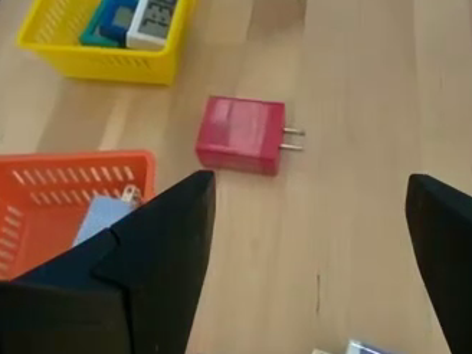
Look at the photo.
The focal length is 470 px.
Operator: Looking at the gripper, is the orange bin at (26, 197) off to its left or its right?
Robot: Left.
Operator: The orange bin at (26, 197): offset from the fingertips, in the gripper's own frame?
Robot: 16.8 cm to the left / 10.1 cm down / 16.9 cm forward.
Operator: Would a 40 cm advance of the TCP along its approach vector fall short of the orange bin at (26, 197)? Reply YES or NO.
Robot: NO.
